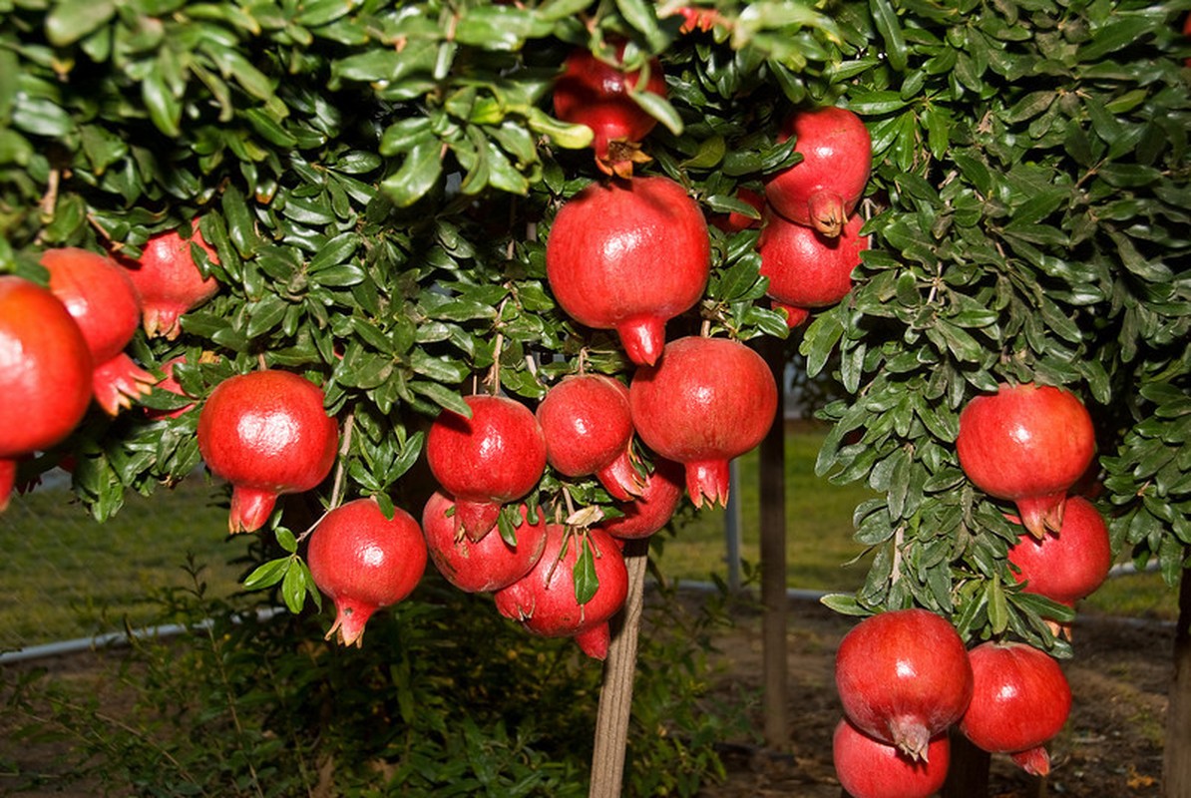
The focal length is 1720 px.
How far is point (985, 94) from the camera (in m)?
1.122
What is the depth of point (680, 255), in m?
1.016
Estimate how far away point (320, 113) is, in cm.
106.4
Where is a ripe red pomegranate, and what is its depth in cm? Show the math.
Pixel: (629, 258)
Opposite edges: (629, 356), (633, 178)
Span in pixels = sqrt((633 - 629)**2 + (356 - 178)**2) = 178 px
Physical span ~ 10.6 cm
Depth = focal length * physical span / span in pixels = 1720 * 10.6 / 178 = 102.4 cm
